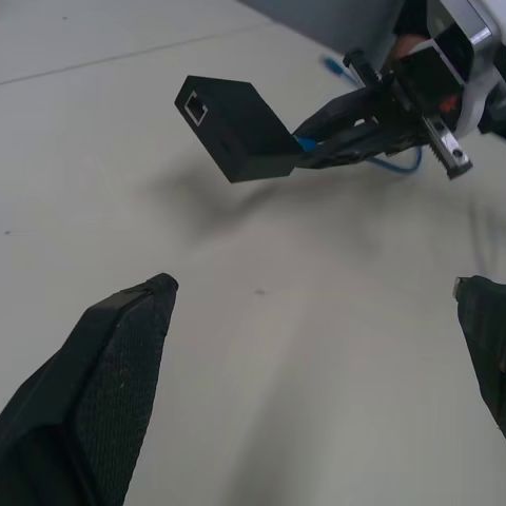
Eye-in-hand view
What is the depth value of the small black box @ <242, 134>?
20 centimetres
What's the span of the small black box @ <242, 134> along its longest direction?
6 centimetres
